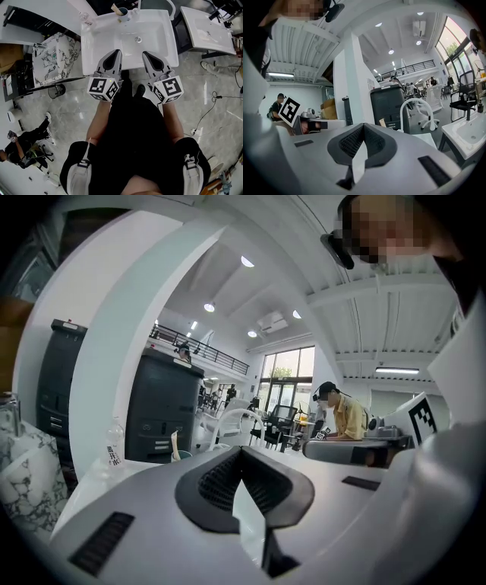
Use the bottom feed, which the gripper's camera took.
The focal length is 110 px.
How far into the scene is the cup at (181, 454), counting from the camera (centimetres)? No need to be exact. 38
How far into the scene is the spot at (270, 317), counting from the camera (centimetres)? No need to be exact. 484
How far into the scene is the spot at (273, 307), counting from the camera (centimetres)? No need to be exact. 439
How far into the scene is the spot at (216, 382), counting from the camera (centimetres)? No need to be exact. 710
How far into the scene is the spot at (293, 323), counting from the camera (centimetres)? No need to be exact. 495
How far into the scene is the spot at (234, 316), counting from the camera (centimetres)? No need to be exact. 549
